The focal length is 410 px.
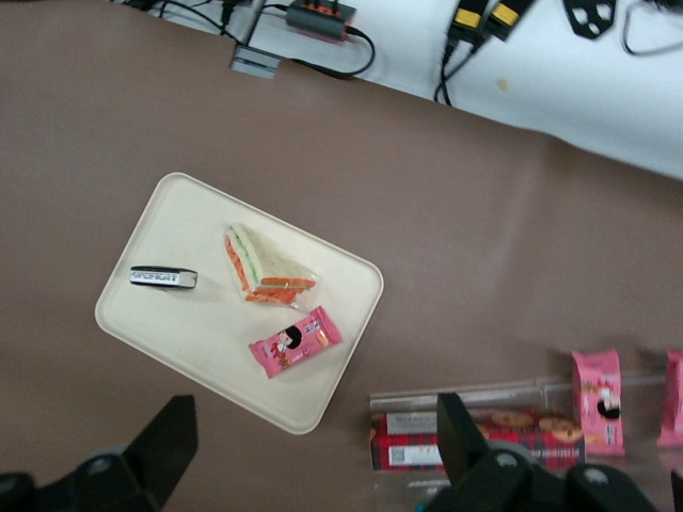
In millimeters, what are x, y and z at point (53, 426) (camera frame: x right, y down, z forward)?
(-443, 257, 617)

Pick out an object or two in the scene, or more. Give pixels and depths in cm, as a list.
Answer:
- tray [160, 235]: 63.4 cm

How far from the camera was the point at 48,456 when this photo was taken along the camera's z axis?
0.61m

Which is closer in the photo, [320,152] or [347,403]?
[347,403]

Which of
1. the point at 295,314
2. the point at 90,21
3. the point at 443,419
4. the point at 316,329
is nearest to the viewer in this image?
the point at 443,419

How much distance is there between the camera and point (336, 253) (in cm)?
60.8

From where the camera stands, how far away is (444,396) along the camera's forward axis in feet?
0.43

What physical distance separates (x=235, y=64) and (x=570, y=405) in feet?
2.30

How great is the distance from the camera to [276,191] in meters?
0.62

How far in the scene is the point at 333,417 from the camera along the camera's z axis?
1.924 feet

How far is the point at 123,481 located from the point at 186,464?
0.04 metres

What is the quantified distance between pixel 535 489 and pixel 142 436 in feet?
0.32

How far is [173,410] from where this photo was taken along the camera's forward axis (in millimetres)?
124

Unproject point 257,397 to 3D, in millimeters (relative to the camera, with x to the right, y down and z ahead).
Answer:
(-129, 205, 597)

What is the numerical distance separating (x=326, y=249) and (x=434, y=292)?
17.0 centimetres

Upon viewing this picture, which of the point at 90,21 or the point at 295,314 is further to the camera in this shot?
the point at 90,21

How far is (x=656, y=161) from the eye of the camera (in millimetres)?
582

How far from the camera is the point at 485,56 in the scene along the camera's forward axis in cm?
61.7
